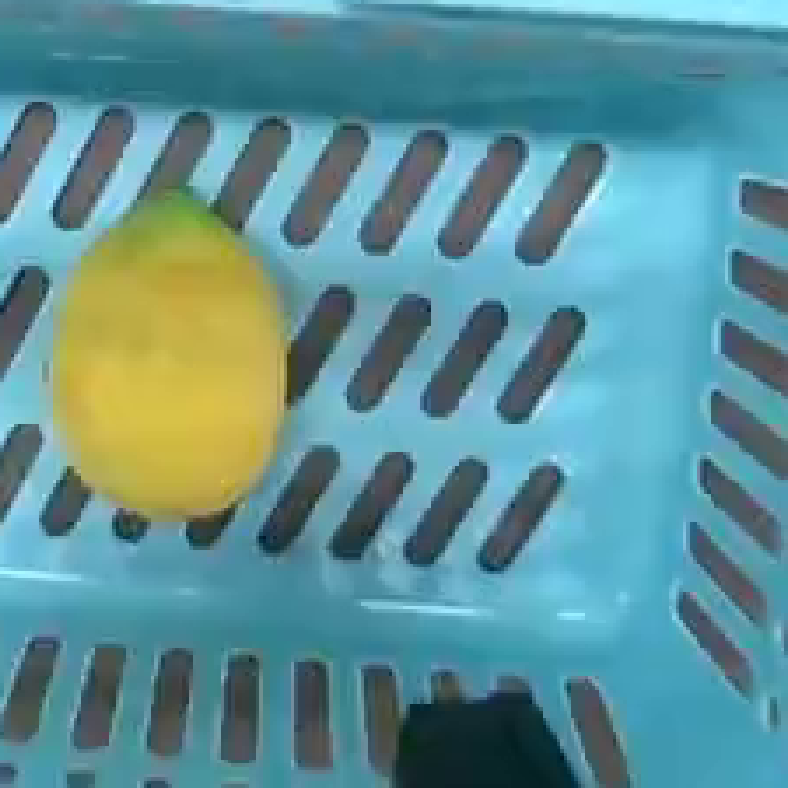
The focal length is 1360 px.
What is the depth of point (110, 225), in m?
0.359
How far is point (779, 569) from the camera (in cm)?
32.1
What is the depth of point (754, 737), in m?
0.325
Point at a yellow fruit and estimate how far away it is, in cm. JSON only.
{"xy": [169, 355], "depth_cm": 33.7}
